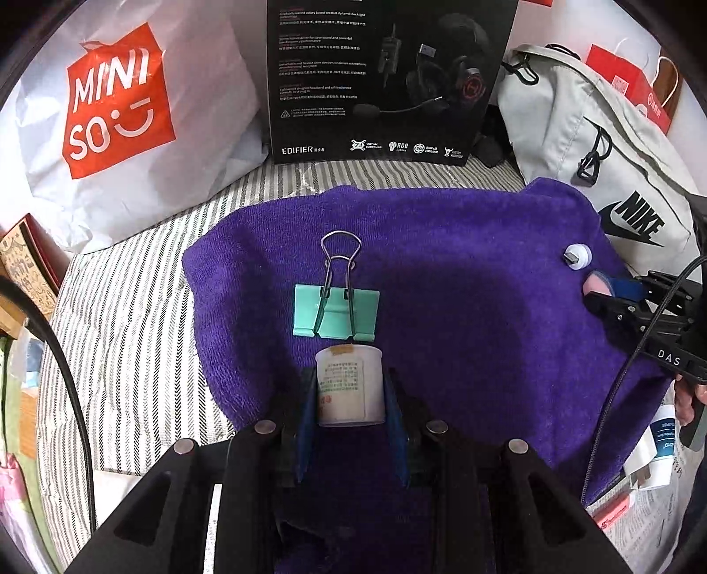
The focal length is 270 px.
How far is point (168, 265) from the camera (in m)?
0.164
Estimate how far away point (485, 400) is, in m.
0.126
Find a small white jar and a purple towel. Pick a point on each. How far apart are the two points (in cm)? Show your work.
Small white jar: pixel (350, 384), depth: about 10.1 cm
Purple towel: pixel (464, 309), depth: about 15.5 cm
Difference across the image: about 7.5 cm
Depth difference = 15.5 - 10.1 = 5.4 cm
Distance = sqrt(difference across the image^2 + depth difference^2) = sqrt(7.5^2 + 5.4^2) = 9.2 cm
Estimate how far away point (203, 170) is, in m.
0.167
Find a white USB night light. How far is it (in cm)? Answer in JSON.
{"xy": [578, 257], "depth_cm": 17.4}
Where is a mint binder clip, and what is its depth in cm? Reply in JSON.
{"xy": [336, 316], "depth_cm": 13.2}
